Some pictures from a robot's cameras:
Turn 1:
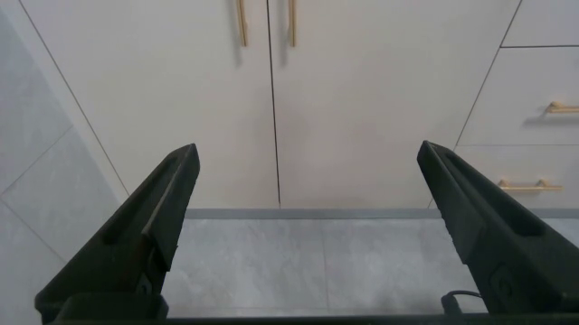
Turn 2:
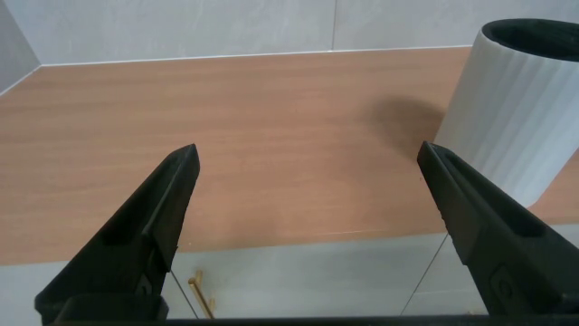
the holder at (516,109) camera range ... 29.2 cm
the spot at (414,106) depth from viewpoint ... 51.1 cm
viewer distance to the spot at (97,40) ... 67.8 cm
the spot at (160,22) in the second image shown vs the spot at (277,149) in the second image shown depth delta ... 24.4 cm
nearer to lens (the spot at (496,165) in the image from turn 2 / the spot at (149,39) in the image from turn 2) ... the spot at (496,165) in the image from turn 2
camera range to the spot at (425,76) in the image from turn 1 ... 54.1 cm
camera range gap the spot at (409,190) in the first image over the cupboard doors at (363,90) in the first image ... 20.9 cm
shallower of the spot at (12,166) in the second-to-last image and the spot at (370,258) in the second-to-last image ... the spot at (12,166) in the second-to-last image
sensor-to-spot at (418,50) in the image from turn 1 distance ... 50.8 cm
